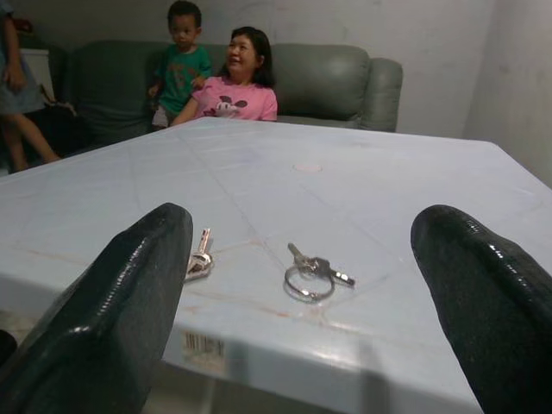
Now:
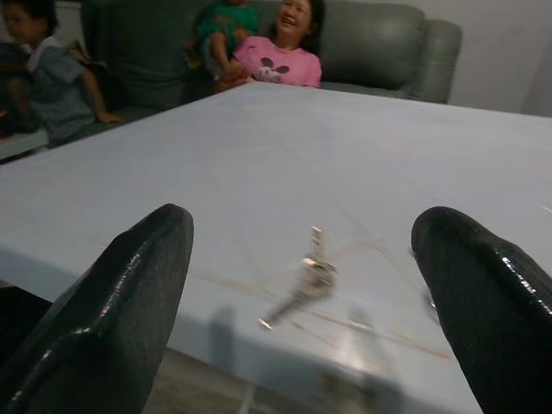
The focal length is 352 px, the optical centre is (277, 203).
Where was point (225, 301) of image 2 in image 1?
hidden
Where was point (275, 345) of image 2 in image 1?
hidden
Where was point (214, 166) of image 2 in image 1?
[138, 182]
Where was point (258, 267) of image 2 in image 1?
hidden
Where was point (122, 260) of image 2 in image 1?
on the gripper
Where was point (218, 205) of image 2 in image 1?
[131, 211]
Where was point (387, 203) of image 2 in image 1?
[282, 204]
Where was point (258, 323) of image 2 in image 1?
hidden
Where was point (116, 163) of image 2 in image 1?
[48, 182]
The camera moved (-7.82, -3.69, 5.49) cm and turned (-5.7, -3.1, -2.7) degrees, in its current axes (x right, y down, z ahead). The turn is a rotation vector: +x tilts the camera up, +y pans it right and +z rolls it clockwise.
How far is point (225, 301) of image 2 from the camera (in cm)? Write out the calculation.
Same point in image 1: hidden, so can't triangulate
Estimated depth ≈ 21.0 cm
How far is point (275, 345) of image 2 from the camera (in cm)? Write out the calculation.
Same point in image 1: hidden, so can't triangulate
Estimated depth ≈ 18.4 cm
